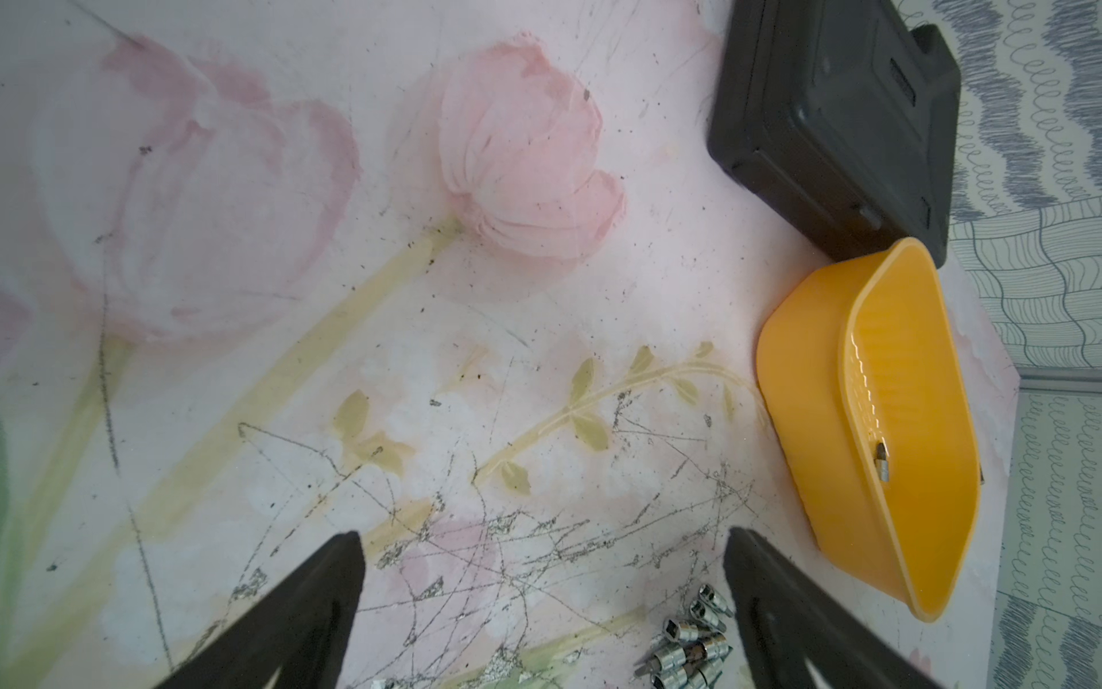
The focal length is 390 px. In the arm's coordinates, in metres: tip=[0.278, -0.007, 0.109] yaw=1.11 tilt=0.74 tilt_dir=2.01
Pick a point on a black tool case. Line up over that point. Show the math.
Black tool case: pixel (832, 135)
Going straight down, the gripper lands at: (444, 473)
Offset right in the image ≈ 0.208 m
Offset up in the image ≈ 0.172 m
Image right, in the arm's axes = (cos(yaw), sin(yaw)) = (cos(1.11), sin(1.11)) = (0.445, 0.896)
Image up, in the arm's axes = (-sin(yaw), cos(yaw)) = (-0.896, 0.445)
Move = offset right × image right + offset up × image up = 0.208 × (0.445, 0.896) + 0.172 × (-0.896, 0.445) = (-0.062, 0.263) m
New position = tip + move = (0.278, -0.007) + (-0.062, 0.263) = (0.216, 0.256) m
Distance to move = √((-0.062)² + 0.263²) = 0.270 m
Lined up already (within 0.02 m)? 0.270 ≥ 0.02, so no
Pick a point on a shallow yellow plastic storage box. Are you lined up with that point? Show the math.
Shallow yellow plastic storage box: pixel (878, 333)
Going straight down, the gripper lands at: (444, 473)
Offset right in the image ≈ 0.367 m
Offset up in the image ≈ 0.072 m
Image right, in the arm's axes = (cos(yaw), sin(yaw)) = (cos(1.11), sin(1.11)) = (0.445, 0.896)
Image up, in the arm's axes = (-sin(yaw), cos(yaw)) = (-0.896, 0.445)
Move = offset right × image right + offset up × image up = 0.367 × (0.445, 0.896) + 0.072 × (-0.896, 0.445) = (0.099, 0.361) m
New position = tip + move = (0.278, -0.007) + (0.099, 0.361) = (0.377, 0.354) m
Distance to move = √(0.099² + 0.361²) = 0.374 m
Lined up (within 0.02 m)? 0.374 ≥ 0.02, so no
